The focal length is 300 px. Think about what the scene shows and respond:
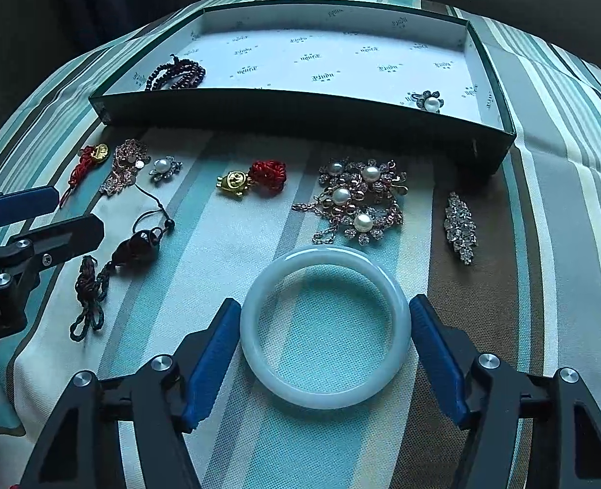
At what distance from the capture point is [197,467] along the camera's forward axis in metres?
0.099

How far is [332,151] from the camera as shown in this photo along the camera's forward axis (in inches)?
6.92

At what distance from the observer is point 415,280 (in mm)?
132

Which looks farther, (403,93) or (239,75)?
(239,75)

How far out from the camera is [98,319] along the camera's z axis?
0.131 meters

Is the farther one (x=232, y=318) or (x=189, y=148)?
(x=189, y=148)

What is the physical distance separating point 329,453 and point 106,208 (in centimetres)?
19.6

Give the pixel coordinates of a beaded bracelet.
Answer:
[176, 74]

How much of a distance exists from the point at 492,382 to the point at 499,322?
0.069m

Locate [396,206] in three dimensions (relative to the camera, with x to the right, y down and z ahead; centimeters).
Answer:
(4.9, -1.9, 14.7)

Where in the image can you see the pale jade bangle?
[325,325]

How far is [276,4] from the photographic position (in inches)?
10.48

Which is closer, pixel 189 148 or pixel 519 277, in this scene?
pixel 519 277

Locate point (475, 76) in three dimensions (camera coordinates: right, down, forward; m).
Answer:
(0.151, -0.145, 0.196)

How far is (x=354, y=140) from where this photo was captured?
0.557 feet

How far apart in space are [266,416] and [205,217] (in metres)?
0.108

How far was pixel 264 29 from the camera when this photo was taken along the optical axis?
28.8cm

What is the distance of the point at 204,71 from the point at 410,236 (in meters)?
0.235

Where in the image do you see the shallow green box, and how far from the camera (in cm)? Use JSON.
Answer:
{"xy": [302, 114], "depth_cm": 16.3}

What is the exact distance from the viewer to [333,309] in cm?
13.0
